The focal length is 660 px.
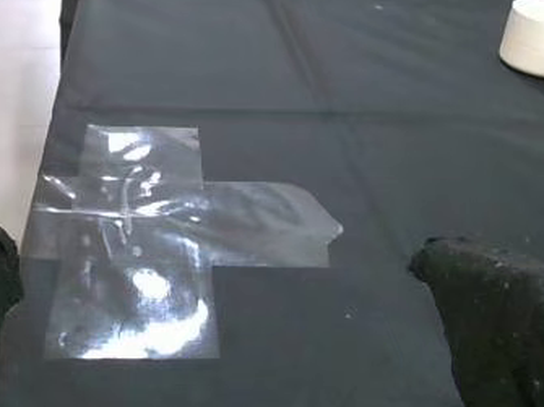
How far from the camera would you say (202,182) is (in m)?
0.281

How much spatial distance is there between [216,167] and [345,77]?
129 millimetres

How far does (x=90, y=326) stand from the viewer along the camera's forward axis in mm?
206

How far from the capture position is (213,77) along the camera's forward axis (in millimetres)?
368

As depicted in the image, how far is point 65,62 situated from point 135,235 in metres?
0.166

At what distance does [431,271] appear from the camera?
105 mm

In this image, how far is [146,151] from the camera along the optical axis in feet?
0.966

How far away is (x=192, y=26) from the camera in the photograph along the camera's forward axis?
16.81 inches

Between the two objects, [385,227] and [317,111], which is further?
[317,111]

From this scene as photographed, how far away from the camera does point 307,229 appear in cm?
26.2

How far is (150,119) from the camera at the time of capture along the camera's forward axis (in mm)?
319

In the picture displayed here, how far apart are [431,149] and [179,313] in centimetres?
16.4

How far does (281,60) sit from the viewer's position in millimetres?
397

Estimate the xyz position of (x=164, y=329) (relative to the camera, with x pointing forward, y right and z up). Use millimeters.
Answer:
(210, -34, -40)

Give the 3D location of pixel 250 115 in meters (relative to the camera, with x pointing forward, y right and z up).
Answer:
(0.336, -0.011, 0.044)

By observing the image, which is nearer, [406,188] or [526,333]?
[526,333]

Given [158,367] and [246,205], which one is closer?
[158,367]

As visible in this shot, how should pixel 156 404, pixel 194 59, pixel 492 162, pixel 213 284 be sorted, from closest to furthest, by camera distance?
pixel 156 404, pixel 213 284, pixel 492 162, pixel 194 59

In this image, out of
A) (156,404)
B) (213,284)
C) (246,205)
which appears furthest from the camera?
(246,205)

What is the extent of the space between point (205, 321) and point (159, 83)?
0.581 feet

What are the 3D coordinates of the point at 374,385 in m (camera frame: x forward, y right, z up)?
(0.203, 0.029, -0.053)

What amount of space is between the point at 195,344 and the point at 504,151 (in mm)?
197

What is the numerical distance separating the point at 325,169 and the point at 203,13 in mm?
200
